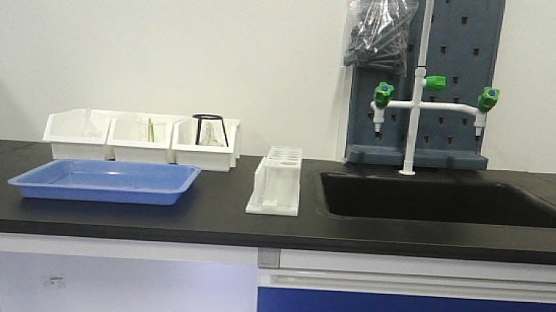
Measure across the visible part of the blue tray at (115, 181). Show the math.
Real span ~ 32.6 cm
Endpoints: (18, 176), (189, 185)
Span in the image = sqrt((189 - 18)**2 + (185 - 176)**2) = 171 px
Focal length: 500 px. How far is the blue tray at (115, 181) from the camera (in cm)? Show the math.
Depth = focal length * real span / span in the image = 500 * 32.6 / 171 = 95.3 cm
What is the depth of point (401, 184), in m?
1.334
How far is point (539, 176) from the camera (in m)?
1.446
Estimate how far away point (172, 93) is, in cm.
148.4
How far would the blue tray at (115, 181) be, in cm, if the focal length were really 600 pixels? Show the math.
Depth = focal length * real span / span in the image = 600 * 32.6 / 171 = 114.4 cm
